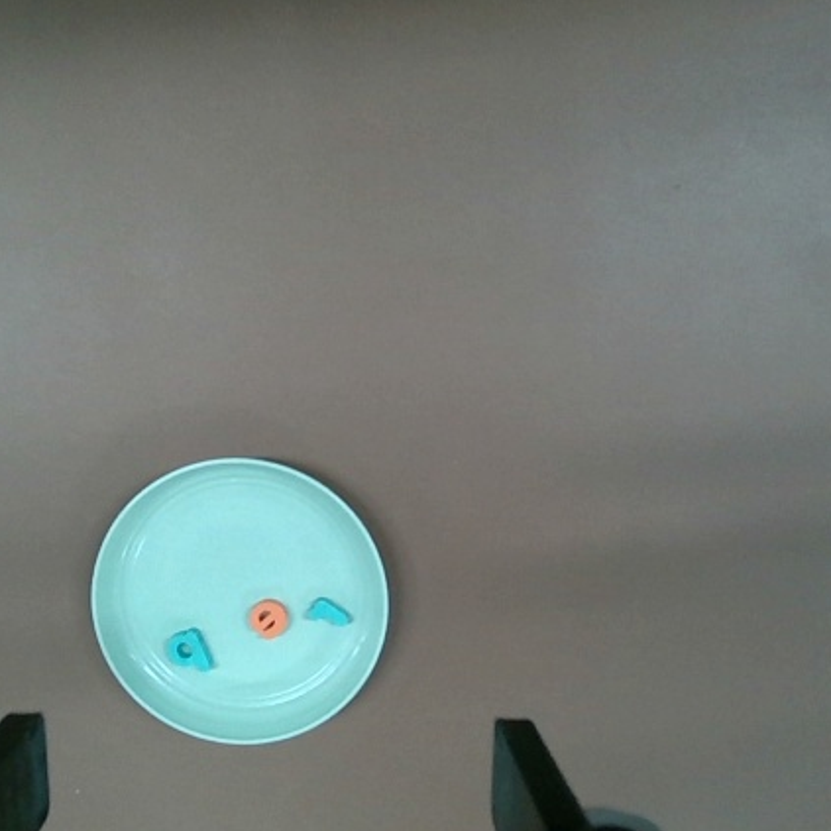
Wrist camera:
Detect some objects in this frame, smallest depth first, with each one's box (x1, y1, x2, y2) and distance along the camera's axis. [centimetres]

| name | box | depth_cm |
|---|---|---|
| blue plastic object | [306, 597, 354, 627] | 51.7 |
| turquoise plate | [92, 458, 389, 745] | 52.4 |
| blue plastic object | [167, 629, 214, 672] | 52.9 |

